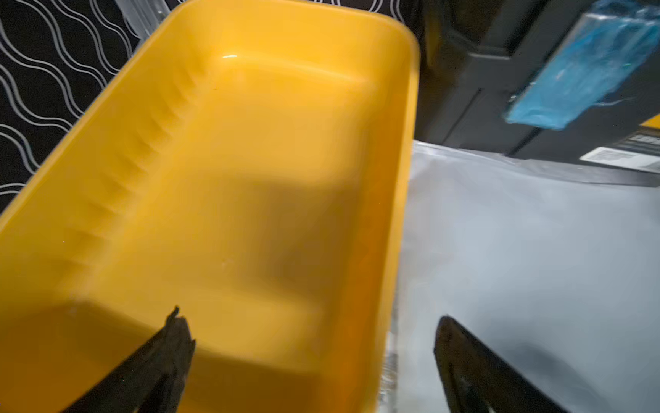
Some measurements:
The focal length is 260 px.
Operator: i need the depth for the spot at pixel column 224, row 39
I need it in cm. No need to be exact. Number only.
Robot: 26
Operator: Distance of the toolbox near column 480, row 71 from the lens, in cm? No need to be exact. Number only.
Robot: 17
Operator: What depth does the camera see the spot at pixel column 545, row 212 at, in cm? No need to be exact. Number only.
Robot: 24
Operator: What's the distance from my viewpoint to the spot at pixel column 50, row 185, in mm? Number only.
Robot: 155
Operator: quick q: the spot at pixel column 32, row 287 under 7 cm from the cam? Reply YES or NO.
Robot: NO
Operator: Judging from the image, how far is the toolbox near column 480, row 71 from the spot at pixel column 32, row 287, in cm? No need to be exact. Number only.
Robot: 32
